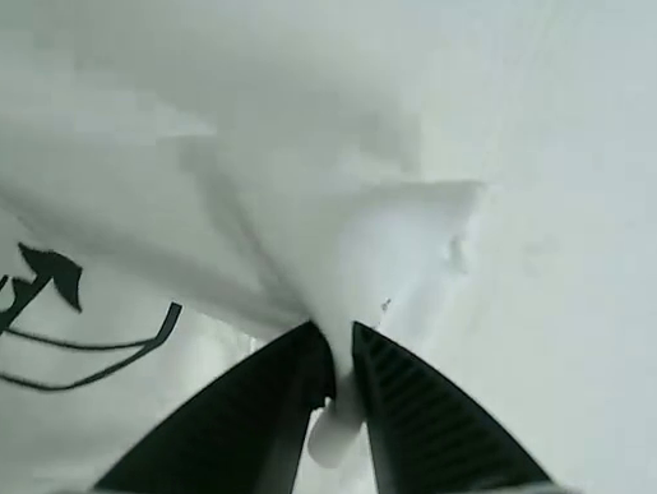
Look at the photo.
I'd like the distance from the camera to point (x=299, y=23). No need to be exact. approximately 9 in
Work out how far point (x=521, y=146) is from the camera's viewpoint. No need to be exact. approximately 9 in
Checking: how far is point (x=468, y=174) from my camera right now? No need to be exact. approximately 9 in
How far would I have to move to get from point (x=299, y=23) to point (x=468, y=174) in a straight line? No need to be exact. approximately 4 in
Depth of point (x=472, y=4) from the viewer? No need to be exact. approximately 9 in
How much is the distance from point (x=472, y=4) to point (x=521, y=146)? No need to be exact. approximately 2 in
